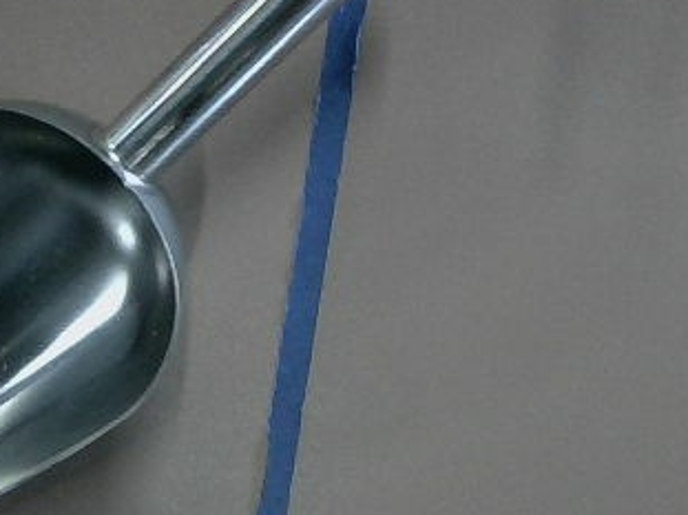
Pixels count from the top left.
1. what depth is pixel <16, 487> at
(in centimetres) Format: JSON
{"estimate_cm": 31.6}
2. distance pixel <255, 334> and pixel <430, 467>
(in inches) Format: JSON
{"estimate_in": 2.7}
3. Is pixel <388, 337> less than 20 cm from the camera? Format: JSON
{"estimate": false}
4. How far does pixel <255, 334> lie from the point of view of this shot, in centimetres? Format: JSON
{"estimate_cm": 31.0}
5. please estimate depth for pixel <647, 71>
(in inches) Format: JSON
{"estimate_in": 11.8}
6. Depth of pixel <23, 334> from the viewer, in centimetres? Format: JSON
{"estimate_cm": 28.2}
